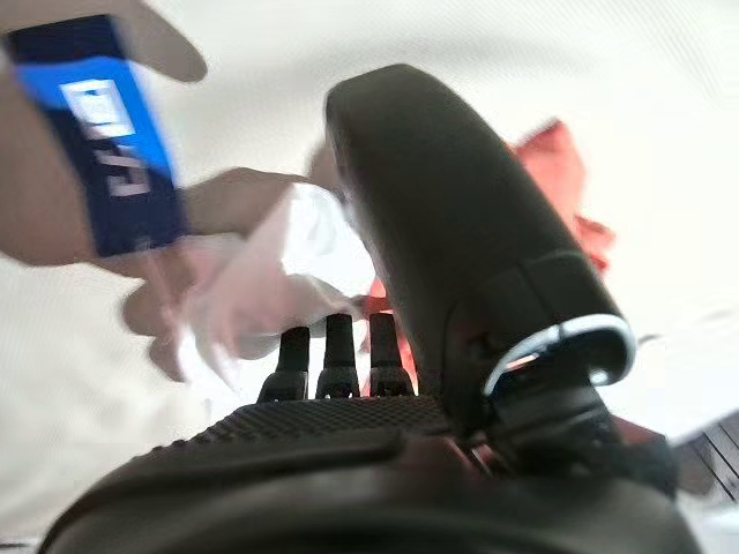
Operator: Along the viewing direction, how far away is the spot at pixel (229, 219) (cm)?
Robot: It's 20.0cm away.
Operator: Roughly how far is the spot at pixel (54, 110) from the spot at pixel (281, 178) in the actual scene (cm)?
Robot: Approximately 10.6cm.
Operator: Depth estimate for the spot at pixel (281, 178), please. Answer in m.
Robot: Estimated at 0.195m.
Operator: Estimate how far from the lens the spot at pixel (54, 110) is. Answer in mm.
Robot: 165mm or so.
